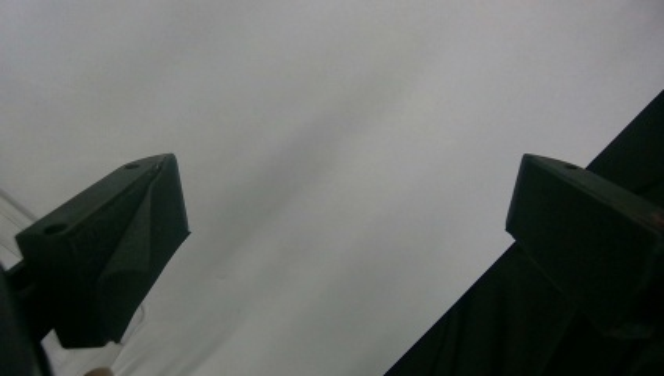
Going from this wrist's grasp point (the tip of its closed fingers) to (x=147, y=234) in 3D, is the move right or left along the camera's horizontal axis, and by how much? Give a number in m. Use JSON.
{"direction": "left", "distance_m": 0.044}

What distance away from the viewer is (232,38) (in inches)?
6.43

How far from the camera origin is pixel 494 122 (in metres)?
0.201

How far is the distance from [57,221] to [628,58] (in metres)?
0.298

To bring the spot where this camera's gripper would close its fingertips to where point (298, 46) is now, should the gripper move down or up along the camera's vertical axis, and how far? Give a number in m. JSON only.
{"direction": "up", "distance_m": 0.067}

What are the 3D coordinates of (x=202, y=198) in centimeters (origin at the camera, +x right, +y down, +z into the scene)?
(-6.5, 0.5, 17.0)

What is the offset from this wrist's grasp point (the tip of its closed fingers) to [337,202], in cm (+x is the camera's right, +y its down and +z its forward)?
(-0.2, 1.3, 7.8)

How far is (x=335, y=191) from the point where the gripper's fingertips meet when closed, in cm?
7.7

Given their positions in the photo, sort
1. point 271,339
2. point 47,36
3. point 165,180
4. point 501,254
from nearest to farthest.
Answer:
1. point 165,180
2. point 47,36
3. point 271,339
4. point 501,254

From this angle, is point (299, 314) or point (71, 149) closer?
point (71, 149)

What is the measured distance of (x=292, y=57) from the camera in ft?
0.560

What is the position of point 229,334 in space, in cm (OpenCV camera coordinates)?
(-5.5, 7.8, 18.1)

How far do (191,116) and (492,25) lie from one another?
0.564ft

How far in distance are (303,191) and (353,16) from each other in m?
0.094

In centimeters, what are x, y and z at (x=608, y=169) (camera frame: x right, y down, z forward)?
(18.3, -1.2, 22.3)

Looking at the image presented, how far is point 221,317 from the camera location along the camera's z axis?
0.179m

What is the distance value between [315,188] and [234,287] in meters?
0.067

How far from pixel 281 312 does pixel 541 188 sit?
0.484 feet

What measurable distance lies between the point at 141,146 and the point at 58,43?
54mm

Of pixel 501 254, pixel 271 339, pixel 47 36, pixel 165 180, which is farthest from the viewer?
pixel 501 254

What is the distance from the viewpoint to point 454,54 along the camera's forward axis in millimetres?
190

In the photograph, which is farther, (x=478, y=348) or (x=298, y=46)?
(x=478, y=348)

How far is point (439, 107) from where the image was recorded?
0.192 meters

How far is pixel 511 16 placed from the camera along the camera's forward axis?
0.194 meters

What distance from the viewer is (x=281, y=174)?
177mm

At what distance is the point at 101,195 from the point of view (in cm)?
6.3

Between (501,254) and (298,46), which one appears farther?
(501,254)
